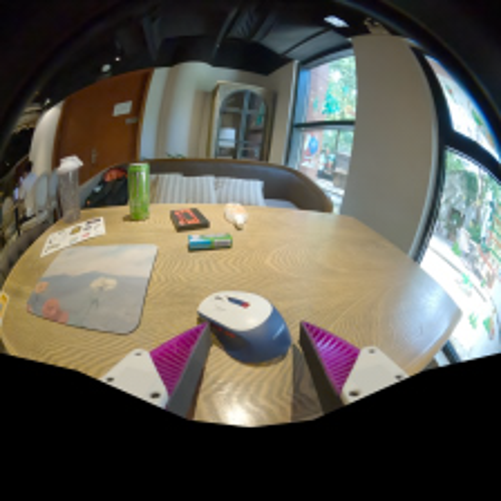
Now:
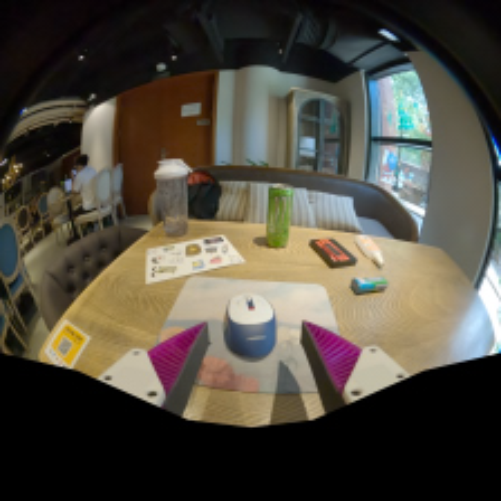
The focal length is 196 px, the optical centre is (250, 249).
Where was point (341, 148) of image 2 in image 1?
[263, 137]
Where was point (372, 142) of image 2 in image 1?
[294, 128]
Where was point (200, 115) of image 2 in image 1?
[129, 113]
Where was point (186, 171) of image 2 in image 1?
[77, 164]
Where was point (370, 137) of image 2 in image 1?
[292, 124]
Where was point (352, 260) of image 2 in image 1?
[204, 223]
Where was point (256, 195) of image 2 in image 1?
[162, 185]
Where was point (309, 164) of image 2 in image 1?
[229, 154]
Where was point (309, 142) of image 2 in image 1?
[229, 132]
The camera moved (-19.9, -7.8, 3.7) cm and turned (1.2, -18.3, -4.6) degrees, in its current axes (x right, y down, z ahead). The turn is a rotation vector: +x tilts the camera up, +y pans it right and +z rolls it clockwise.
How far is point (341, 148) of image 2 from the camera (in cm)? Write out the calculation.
Same point in image 1: (263, 137)
Lens distortion: too large to triangulate
Estimated depth ≈ 223.4 cm
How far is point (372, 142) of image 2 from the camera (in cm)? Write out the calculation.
Same point in image 1: (294, 128)
Lens distortion: too large to triangulate
Estimated depth ≈ 173.6 cm
